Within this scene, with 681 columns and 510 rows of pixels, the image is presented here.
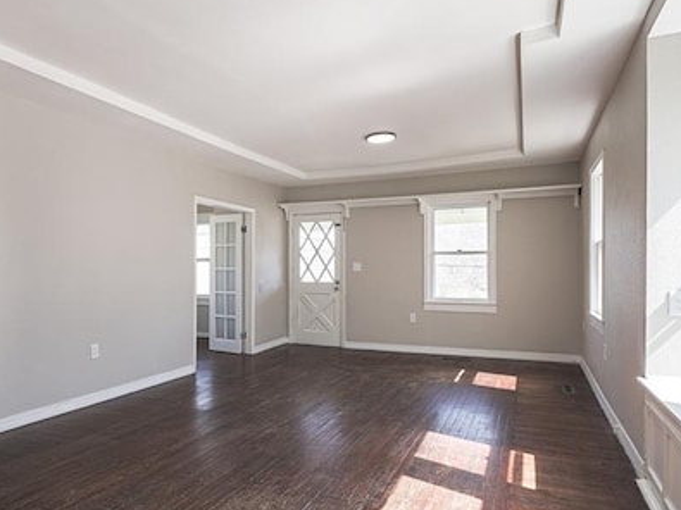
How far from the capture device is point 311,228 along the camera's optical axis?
7770 millimetres

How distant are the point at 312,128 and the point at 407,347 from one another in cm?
375

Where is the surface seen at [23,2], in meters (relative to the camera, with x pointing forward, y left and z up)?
(2.39, 1.70, 1.34)

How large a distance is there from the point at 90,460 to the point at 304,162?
4.53 metres

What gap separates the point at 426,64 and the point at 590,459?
113 inches

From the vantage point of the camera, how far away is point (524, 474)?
299cm

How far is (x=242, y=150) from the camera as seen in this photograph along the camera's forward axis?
554 centimetres

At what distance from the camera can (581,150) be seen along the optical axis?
5.91m

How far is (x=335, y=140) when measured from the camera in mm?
5408

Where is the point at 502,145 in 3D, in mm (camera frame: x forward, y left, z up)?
(5842, -1894, 1298)

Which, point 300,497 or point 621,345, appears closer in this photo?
point 300,497

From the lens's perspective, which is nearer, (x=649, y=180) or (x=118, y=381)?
(x=649, y=180)

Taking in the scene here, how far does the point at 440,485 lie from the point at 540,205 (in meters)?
4.72

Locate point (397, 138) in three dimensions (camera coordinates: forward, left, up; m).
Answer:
(5.36, -0.60, 1.29)

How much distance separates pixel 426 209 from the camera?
7.05 meters

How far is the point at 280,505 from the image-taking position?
8.20 ft

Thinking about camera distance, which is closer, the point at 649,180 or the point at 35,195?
the point at 649,180

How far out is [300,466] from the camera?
3014 millimetres

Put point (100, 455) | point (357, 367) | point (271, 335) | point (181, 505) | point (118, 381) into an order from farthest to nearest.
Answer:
1. point (271, 335)
2. point (357, 367)
3. point (118, 381)
4. point (100, 455)
5. point (181, 505)

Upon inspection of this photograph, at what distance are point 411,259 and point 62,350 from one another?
481 cm

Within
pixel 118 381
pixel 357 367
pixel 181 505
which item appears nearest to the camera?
pixel 181 505

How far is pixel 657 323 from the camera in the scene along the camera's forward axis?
263 centimetres

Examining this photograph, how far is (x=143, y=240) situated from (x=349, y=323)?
367 centimetres
